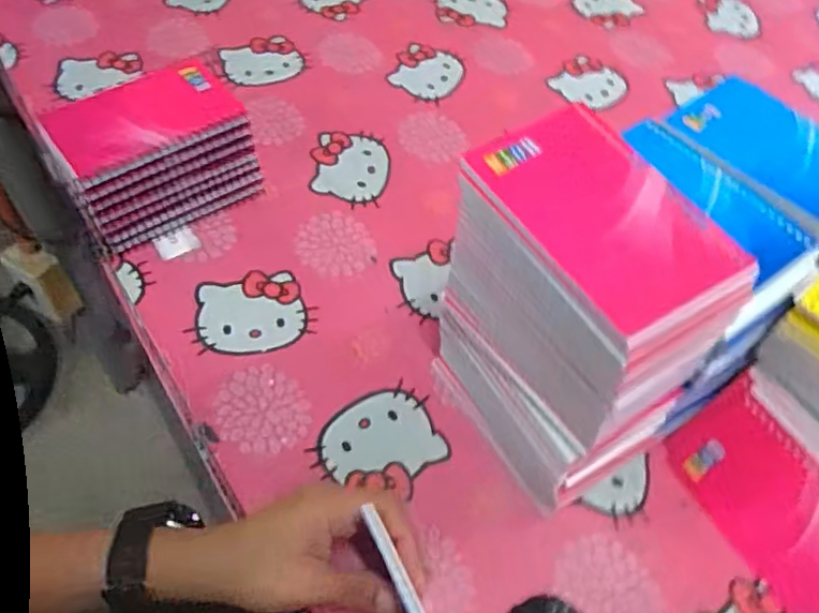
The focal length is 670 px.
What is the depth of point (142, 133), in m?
0.496
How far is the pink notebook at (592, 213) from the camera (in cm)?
33.1
